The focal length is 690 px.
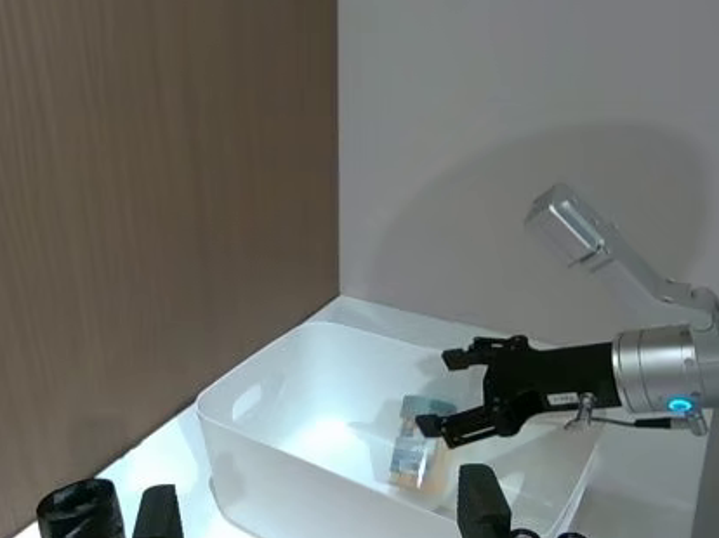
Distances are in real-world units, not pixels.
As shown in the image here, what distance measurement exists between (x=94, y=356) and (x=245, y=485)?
190mm

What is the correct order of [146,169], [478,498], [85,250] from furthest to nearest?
[146,169] > [85,250] > [478,498]

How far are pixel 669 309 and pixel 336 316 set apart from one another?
1.808ft

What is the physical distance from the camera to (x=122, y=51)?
0.58m

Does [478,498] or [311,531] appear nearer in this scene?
[478,498]

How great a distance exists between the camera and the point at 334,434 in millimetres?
699

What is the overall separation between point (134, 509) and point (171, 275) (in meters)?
0.23

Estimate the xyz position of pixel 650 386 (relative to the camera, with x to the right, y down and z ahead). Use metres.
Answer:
(0.187, 0.076, 0.462)

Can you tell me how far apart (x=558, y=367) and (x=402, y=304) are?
18.63 inches

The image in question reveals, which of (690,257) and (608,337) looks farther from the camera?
(608,337)

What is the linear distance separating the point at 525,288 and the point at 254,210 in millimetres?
349

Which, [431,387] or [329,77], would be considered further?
[329,77]

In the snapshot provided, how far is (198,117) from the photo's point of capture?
678mm

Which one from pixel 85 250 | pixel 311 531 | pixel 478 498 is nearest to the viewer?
pixel 478 498

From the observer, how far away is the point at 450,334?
2.997ft

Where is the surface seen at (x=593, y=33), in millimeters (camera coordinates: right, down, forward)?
(239, -243, 731)

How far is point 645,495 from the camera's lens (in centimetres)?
64.5

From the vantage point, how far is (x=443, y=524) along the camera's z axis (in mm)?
445

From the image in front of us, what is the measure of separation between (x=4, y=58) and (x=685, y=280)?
2.306ft

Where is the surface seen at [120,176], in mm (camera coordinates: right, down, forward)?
(-216, -84, 602)

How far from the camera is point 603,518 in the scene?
24.32 inches

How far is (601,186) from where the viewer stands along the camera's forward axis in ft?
2.57

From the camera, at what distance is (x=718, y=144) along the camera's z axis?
71.7 cm
